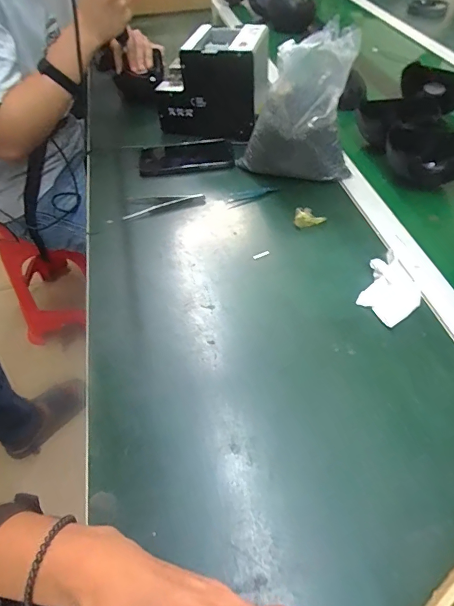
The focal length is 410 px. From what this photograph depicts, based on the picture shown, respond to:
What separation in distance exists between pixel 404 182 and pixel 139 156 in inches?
17.85

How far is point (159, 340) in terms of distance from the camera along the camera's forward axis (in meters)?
0.455

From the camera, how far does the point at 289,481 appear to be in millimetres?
355

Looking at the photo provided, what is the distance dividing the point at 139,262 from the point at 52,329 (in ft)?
3.065

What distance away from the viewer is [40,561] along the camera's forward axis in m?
0.282

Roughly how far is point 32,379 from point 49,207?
71.4 cm

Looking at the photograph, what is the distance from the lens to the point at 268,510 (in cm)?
34.0

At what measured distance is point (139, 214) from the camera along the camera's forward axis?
59.6 centimetres

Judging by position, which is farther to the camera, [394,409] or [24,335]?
[24,335]

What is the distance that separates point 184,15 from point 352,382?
136.5cm

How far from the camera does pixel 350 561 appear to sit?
314 mm

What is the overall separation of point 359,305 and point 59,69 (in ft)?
2.180

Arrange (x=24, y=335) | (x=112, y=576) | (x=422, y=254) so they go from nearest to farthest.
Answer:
1. (x=112, y=576)
2. (x=422, y=254)
3. (x=24, y=335)

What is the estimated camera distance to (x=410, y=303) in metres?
0.466

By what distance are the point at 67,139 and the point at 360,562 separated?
102.7 centimetres

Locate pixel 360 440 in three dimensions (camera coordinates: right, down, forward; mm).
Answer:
(125, 129, 382)

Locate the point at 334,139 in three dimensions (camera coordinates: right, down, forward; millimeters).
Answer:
(155, -237, 587)

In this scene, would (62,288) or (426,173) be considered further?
(62,288)

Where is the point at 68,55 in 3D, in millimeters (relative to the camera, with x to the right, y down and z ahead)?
(-278, -434, 711)

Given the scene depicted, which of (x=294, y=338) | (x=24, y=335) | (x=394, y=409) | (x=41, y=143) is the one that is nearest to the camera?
(x=394, y=409)

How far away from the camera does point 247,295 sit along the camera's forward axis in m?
0.495

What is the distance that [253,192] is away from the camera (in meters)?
0.629

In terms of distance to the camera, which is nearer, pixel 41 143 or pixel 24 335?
pixel 41 143
